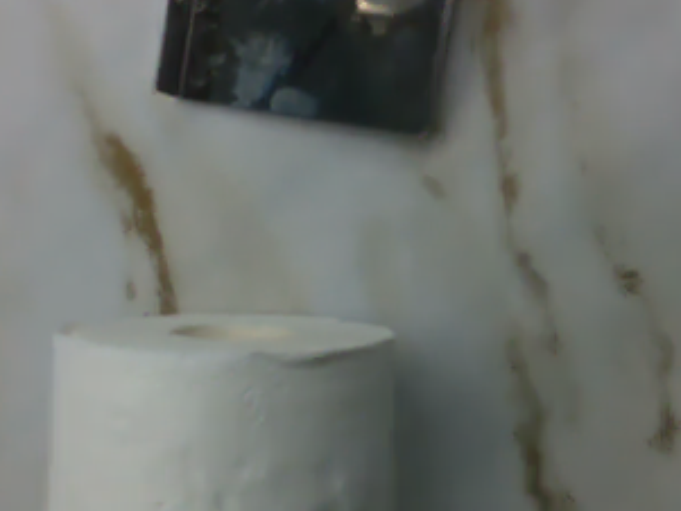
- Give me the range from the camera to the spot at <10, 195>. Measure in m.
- Approximately 0.383 m.
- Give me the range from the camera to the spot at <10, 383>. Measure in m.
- Approximately 0.386 m.
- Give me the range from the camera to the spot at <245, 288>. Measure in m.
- Approximately 0.378 m.
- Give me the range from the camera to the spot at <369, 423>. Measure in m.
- Approximately 0.302 m.
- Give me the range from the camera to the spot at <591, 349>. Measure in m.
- Approximately 0.370 m.
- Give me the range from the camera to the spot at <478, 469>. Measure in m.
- Approximately 0.374 m.
